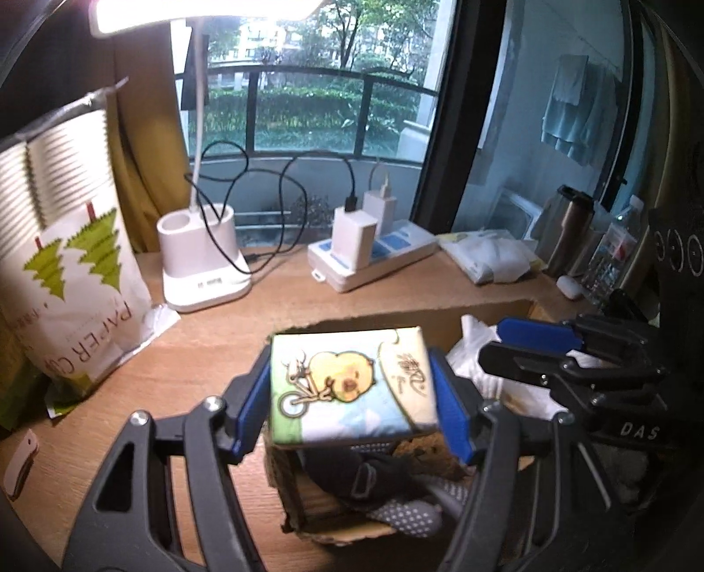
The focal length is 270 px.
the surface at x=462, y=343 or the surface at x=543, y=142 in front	surface at x=462, y=343
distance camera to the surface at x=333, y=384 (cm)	9.4
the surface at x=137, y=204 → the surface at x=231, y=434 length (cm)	31.1
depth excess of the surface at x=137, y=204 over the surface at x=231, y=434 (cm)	17.2
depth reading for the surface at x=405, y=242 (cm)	36.8
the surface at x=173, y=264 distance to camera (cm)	24.8
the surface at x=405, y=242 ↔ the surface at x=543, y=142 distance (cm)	188.7
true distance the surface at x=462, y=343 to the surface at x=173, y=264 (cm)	29.1
